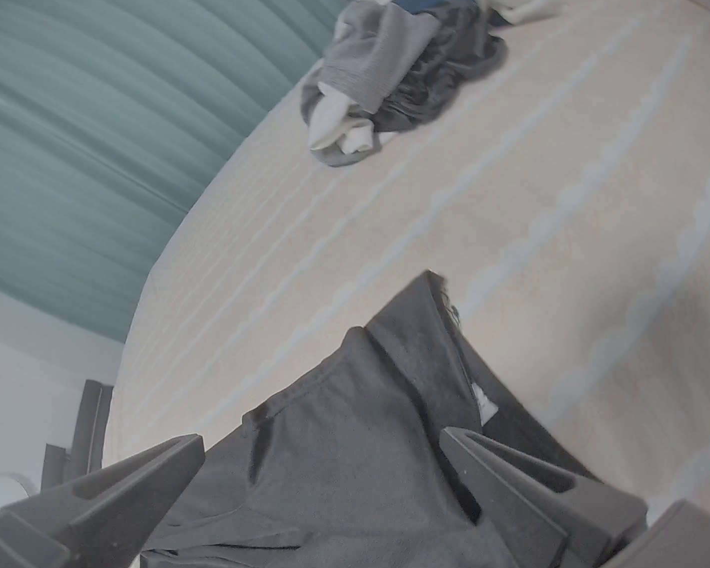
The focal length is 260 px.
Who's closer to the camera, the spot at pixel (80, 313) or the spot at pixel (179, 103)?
the spot at pixel (179, 103)
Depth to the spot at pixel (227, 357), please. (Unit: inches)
approx. 11.4 in
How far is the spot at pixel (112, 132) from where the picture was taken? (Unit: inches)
approx. 37.1 in
